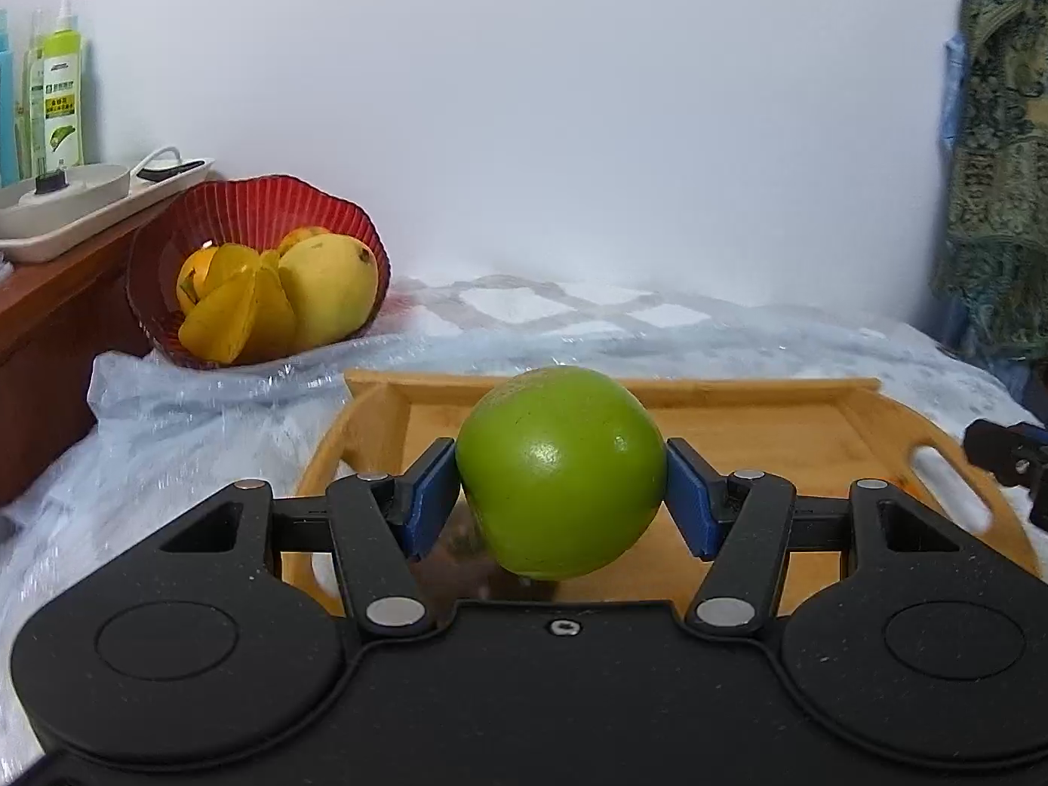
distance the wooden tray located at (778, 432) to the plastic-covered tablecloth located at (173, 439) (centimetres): 38.6
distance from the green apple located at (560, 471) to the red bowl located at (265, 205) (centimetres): 45.4
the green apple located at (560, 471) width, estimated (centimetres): 5.0
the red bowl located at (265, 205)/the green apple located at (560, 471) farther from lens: red bowl
